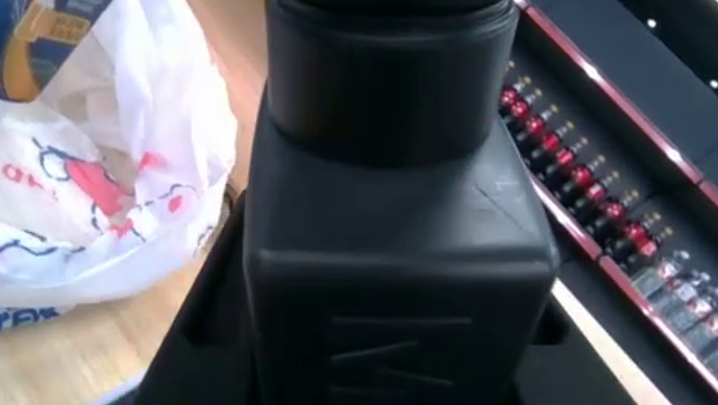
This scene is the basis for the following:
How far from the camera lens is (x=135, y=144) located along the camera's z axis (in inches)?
12.46

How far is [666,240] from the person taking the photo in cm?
164.8

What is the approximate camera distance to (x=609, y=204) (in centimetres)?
166.9

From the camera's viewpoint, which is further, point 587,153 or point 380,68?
point 587,153

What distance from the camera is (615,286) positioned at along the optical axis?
166.0 cm

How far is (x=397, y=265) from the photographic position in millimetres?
56

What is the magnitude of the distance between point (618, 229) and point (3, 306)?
1.763 meters

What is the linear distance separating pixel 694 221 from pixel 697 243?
68mm

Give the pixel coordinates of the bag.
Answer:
(31,231)

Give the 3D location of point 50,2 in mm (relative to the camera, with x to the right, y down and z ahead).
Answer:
(-141, -91, 221)

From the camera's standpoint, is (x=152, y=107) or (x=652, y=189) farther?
(x=652, y=189)

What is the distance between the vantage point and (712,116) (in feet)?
5.609

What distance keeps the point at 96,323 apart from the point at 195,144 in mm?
131

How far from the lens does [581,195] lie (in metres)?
1.677

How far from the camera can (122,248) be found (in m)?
0.205

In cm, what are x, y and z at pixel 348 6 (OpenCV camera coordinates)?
(-0.1, -2.1, 5.6)

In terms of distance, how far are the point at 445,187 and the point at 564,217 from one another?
5.709 ft

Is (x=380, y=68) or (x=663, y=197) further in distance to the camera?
(x=663, y=197)
